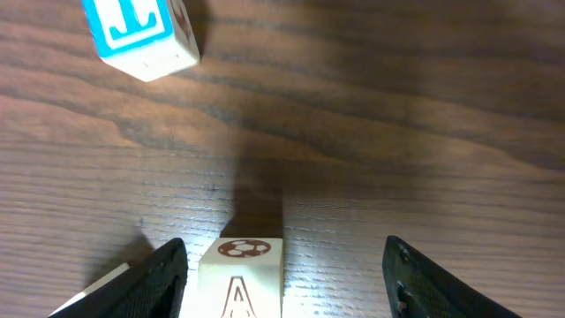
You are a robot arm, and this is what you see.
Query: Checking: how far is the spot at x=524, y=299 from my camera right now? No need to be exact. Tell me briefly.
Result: I'd estimate 13 cm.
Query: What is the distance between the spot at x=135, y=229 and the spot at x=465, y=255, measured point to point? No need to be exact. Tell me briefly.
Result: Close to 15 cm.
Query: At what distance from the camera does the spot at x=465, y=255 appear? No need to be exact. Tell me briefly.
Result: Somewhere near 13 cm.
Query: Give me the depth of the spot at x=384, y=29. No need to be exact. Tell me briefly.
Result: Approximately 13 cm.
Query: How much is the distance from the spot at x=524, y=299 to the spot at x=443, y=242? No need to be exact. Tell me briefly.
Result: Around 4 cm.
